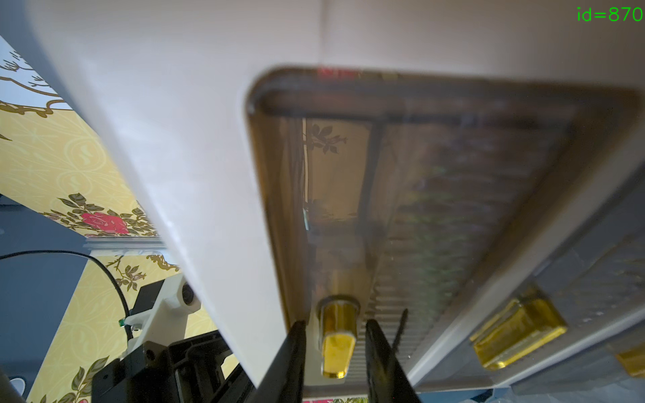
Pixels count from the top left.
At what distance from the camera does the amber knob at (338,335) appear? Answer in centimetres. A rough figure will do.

9 cm.

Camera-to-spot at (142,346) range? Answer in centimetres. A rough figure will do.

15 cm.

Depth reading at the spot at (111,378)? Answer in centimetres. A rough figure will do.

14 cm.

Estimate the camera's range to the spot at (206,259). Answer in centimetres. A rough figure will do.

7 cm.

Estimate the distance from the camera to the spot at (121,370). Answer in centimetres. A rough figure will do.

14 cm.

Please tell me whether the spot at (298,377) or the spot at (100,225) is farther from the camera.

The spot at (100,225).

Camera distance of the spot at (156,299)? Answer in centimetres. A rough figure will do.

20 cm.

